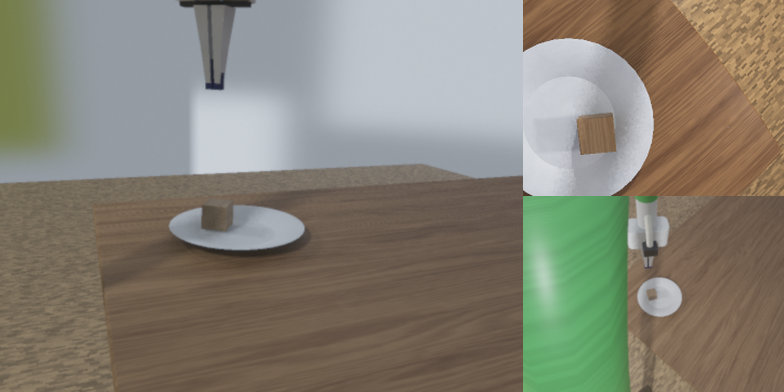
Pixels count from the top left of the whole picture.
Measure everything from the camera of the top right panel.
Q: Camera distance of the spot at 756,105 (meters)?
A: 1.353
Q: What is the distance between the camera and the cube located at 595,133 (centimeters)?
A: 25.5
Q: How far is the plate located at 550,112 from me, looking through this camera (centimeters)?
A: 28.2
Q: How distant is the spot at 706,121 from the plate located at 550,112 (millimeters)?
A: 173
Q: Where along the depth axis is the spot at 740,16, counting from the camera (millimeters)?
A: 1322
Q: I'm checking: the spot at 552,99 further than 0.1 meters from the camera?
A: Yes
